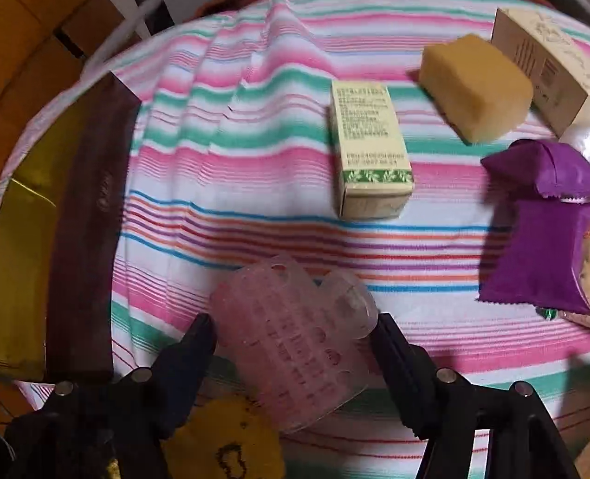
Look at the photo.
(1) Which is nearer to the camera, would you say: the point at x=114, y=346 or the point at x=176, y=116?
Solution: The point at x=114, y=346
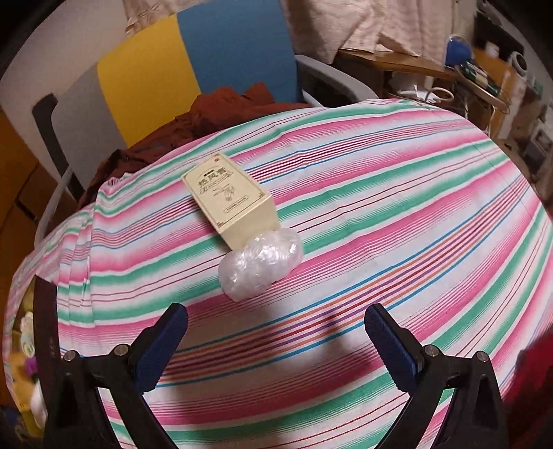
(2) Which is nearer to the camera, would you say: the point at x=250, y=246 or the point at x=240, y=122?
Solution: The point at x=250, y=246
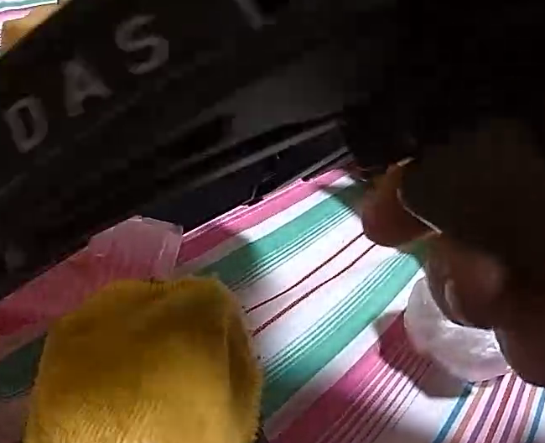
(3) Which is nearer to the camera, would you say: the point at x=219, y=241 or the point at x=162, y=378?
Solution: The point at x=162, y=378
